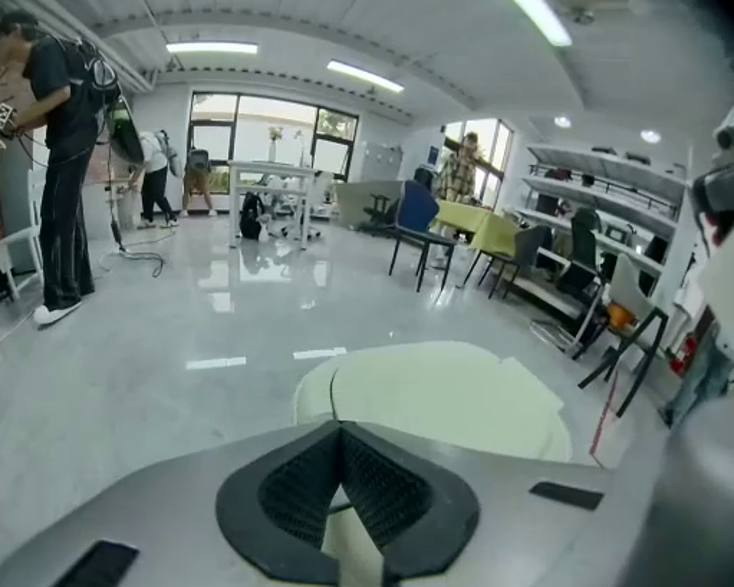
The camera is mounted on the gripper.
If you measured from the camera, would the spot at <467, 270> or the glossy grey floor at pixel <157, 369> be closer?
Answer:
The glossy grey floor at pixel <157, 369>.
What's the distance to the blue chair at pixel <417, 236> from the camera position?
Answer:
165.1 cm.
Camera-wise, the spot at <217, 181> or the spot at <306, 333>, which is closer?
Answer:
The spot at <306, 333>.
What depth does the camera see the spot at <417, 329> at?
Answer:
117.1 cm.
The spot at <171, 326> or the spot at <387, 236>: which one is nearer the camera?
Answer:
The spot at <171, 326>.
